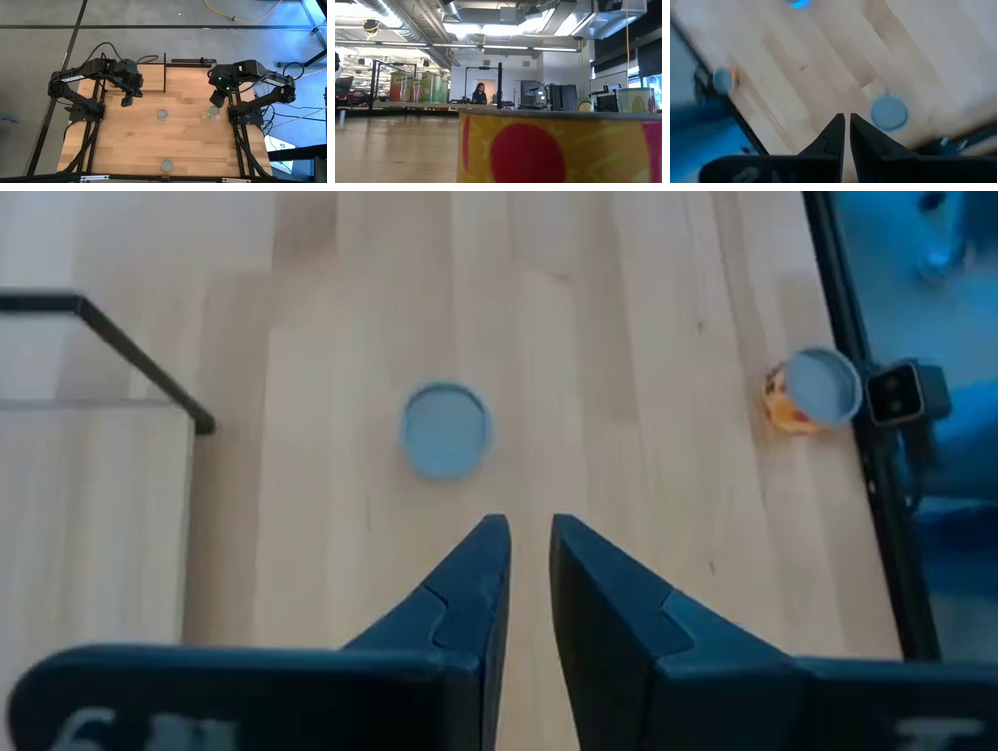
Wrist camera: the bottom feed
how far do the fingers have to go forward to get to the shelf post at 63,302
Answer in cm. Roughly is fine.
roughly 14 cm
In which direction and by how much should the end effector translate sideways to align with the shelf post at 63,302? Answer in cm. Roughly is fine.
left: 18 cm
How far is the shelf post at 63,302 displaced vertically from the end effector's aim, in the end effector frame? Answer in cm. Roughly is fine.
up: 3 cm
